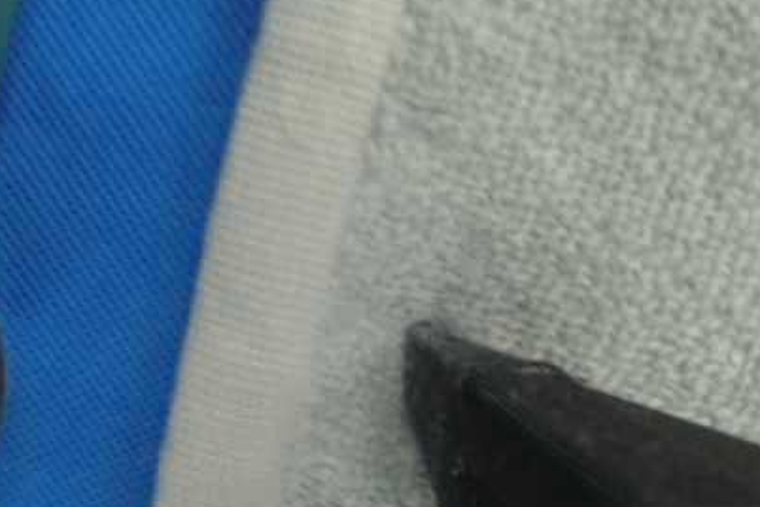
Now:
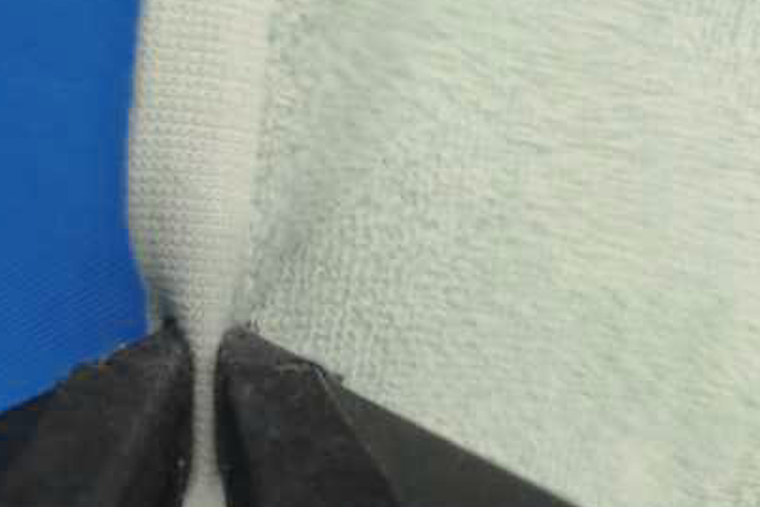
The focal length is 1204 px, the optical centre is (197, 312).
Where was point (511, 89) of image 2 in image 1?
out of view
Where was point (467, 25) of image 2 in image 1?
out of view
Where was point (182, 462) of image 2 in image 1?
on the gripper
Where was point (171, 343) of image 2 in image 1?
on the gripper
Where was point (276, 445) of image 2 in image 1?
on the gripper
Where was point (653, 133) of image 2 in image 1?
out of view
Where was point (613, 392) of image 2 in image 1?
out of view
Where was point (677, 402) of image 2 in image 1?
out of view
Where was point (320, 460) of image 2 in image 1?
on the gripper
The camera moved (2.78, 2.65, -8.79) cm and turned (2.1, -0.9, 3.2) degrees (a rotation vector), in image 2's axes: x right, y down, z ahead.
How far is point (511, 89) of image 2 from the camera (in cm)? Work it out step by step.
Same point in image 1: out of view, so can't triangulate
Depth by eye ≈ 20.1 cm
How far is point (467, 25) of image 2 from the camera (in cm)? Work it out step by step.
Same point in image 1: out of view, so can't triangulate
Depth by eye ≈ 20.0 cm
